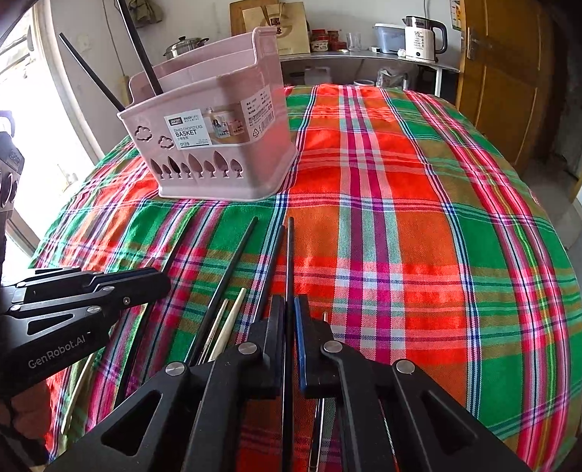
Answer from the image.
Query: For this image, determine the depth of pixel x=266, y=315. Use metres.
Result: 0.130m
Query: Depth-wise, pixel x=169, y=213 or pixel x=407, y=252: which comes first?
Result: pixel x=407, y=252
Query: Looking at this photo, what's the depth of pixel x=176, y=327? Use metres.
Result: 0.130m
Query: Distance of pixel x=176, y=327 relative to pixel x=329, y=60? Use metres.
Result: 1.476m
Query: distance camera pixel x=325, y=284
Use metres.
Result: 0.136m
Query: Quick one: depth of pixel x=329, y=60? Use metres.
Result: 1.069m
Query: Tell me how far into the scene pixel x=319, y=352 sits, measured from the camera. Use metres.
Result: 0.075m
Query: In the actual world, pixel x=407, y=252 is how far from pixel x=169, y=213? Use metres.
Result: 0.208m
